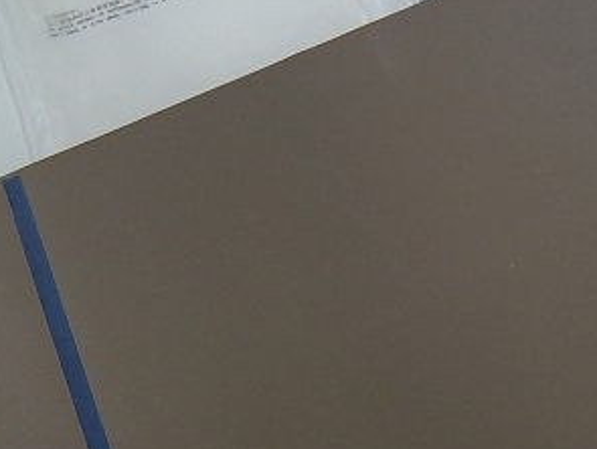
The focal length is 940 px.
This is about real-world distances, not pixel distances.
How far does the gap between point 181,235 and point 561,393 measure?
0.695 feet

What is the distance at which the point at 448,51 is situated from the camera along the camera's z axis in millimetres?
524

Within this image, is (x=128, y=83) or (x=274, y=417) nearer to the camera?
(x=274, y=417)

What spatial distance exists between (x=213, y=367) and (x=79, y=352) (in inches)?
2.74

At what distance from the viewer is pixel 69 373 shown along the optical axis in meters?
0.48

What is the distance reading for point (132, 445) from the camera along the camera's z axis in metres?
0.46

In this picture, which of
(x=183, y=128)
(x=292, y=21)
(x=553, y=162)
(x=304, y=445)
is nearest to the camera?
(x=304, y=445)

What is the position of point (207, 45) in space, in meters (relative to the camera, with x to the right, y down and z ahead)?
(-0.061, -0.122, 0.678)

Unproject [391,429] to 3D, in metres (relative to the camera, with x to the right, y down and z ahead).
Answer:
(0.044, 0.098, 0.441)

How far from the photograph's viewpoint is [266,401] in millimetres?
458

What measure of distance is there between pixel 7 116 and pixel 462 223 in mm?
355

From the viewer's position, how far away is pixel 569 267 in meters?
0.46

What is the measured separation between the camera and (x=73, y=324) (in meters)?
0.49

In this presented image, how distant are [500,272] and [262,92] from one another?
16.8cm

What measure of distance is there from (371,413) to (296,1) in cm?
34.2

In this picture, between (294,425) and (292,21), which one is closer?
(294,425)

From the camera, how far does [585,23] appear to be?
0.52 m

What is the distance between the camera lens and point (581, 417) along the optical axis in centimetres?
42.6

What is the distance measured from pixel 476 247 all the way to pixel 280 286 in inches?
4.00

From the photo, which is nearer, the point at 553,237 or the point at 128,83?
the point at 553,237

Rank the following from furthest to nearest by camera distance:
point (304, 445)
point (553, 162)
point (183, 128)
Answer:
point (183, 128) > point (553, 162) > point (304, 445)

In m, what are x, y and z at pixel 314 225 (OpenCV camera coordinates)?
(0.009, 0.001, 0.494)

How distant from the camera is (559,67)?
19.99 inches
